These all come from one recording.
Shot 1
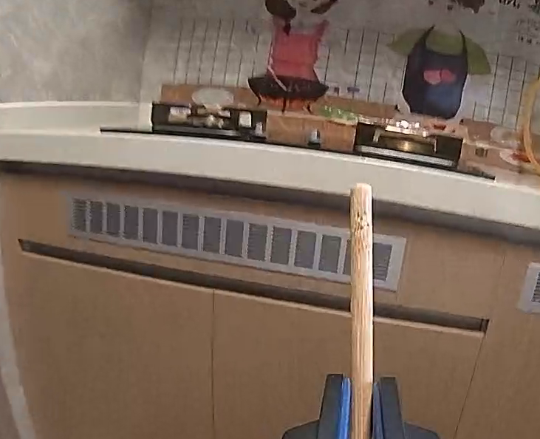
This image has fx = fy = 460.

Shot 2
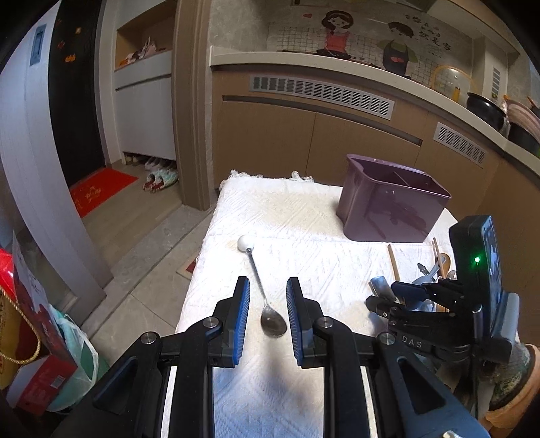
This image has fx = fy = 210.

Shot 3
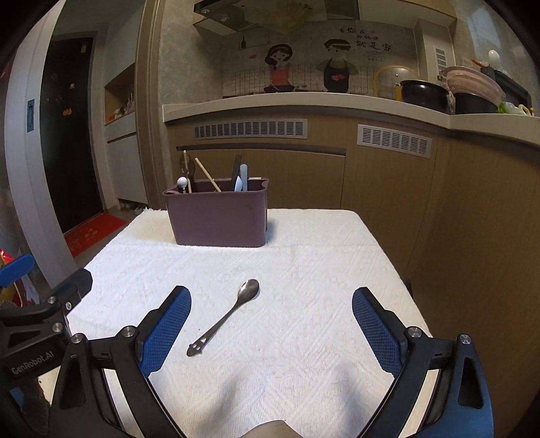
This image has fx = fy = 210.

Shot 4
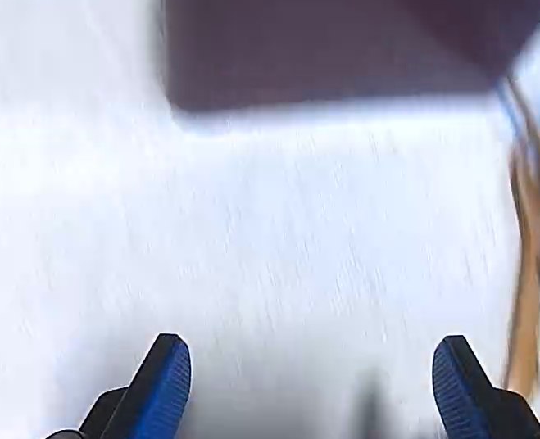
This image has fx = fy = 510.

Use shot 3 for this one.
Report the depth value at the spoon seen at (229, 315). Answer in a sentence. The spoon seen at (229, 315) sits 23.7 cm from the camera.
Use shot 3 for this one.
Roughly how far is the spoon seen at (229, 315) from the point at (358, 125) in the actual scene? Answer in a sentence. A straight line from the spoon seen at (229, 315) to the point at (358, 125) would be 73.3 cm long.
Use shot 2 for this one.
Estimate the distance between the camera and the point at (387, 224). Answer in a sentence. The point at (387, 224) sits 27.7 cm from the camera.
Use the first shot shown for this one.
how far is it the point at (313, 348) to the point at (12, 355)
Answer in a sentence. The point at (313, 348) and the point at (12, 355) sit about 69.9 cm from each other.
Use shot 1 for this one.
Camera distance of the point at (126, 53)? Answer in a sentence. The distance between the lens and the point at (126, 53) is 120.7 cm.
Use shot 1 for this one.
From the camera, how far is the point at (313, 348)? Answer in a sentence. The distance between the lens and the point at (313, 348) is 71.3 cm.
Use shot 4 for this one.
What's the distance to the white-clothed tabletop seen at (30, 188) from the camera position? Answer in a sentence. Along the camera's viewing axis, the white-clothed tabletop seen at (30, 188) is 19.2 cm out.
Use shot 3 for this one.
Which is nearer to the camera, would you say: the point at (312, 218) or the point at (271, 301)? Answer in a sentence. Looking at the point at (312, 218) and the point at (271, 301), the camera sits closer to the point at (271, 301).
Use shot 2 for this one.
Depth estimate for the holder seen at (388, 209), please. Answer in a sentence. The distance between the lens and the holder seen at (388, 209) is 25.8 cm.
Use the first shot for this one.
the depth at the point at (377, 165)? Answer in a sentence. Along the camera's viewing axis, the point at (377, 165) is 61.0 cm out.
